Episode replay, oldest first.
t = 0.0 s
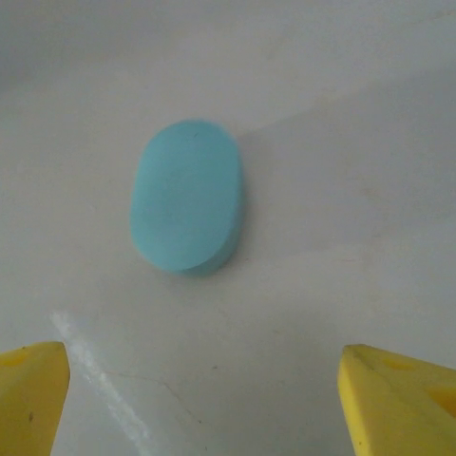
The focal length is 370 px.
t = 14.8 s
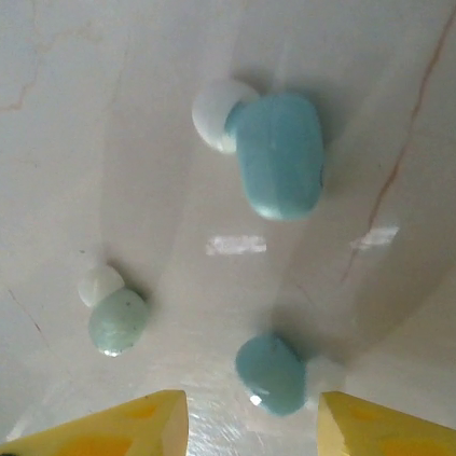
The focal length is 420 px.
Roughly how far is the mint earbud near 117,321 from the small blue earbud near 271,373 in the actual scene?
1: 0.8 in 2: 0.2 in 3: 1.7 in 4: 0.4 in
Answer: 3
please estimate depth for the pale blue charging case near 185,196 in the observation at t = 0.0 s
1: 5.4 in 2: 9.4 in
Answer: 1
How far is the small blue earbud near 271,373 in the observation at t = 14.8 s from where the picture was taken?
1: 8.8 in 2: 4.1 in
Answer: 2
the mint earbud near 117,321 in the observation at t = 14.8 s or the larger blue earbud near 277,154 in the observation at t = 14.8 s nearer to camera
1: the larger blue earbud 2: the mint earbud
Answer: 1
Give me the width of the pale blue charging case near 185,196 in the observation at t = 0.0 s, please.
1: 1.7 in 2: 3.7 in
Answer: 1
